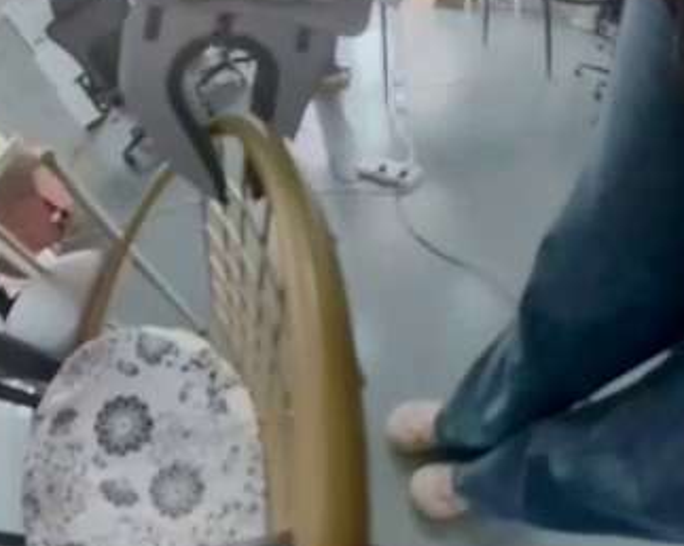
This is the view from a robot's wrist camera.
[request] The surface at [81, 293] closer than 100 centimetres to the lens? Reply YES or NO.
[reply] YES
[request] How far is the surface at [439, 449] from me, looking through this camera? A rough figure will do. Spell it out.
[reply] Seventy centimetres
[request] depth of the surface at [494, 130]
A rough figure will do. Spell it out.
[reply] One hundred thirty-three centimetres
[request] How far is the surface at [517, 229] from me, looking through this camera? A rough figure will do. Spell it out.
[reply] Ninety-nine centimetres
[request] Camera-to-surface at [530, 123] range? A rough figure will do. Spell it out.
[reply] One hundred thirty-five centimetres
